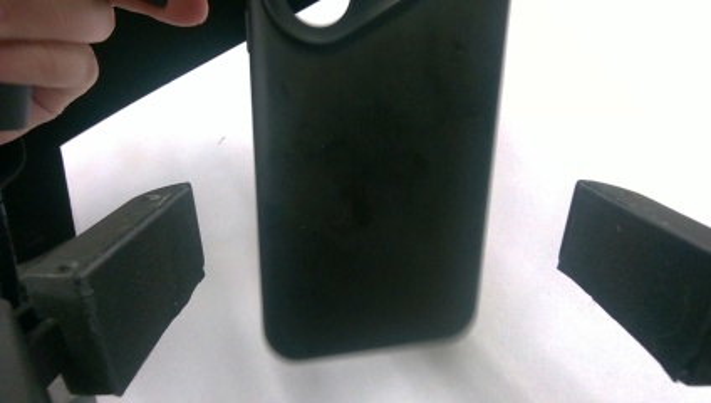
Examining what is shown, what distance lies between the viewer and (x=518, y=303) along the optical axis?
0.537 feet

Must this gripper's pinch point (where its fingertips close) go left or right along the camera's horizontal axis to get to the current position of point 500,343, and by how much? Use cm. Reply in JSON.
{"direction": "right", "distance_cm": 5.4}

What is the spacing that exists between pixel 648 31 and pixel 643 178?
143mm

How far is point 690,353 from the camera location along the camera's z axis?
6.4 cm

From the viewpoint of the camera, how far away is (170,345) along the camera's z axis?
197 mm

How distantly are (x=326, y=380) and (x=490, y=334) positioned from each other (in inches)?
2.99

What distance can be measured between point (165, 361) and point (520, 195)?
0.210 metres

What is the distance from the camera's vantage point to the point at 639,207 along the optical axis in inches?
2.89

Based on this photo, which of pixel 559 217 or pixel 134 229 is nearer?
pixel 134 229

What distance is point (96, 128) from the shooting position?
0.377 metres

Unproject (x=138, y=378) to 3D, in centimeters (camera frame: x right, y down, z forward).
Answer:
(-11.3, 9.3, 18.9)

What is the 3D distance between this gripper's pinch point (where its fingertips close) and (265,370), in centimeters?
11.0

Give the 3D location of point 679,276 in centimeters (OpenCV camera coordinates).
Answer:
(5.8, 1.3, 6.5)

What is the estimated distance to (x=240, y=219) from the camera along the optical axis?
24.2cm

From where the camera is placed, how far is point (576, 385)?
14.0cm

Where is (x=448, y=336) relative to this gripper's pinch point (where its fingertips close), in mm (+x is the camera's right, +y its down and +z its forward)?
(32, 53, 47)

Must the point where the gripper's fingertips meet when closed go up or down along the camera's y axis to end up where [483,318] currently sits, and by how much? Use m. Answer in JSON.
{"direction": "down", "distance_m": 0.046}

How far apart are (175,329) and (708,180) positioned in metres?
0.286

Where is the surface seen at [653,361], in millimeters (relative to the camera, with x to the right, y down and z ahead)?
(114, 61, 138)

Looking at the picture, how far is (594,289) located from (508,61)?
24.1 centimetres

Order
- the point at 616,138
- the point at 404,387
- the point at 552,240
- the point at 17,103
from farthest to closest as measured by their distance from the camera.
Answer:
the point at 616,138 > the point at 552,240 > the point at 404,387 > the point at 17,103

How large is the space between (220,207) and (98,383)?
0.663ft

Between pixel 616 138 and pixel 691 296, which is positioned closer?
pixel 691 296

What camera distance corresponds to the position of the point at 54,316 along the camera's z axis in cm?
5.5

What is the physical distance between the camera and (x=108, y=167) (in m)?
0.323

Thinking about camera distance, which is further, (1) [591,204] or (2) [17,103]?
(2) [17,103]

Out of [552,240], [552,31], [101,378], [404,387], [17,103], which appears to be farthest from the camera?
[552,31]
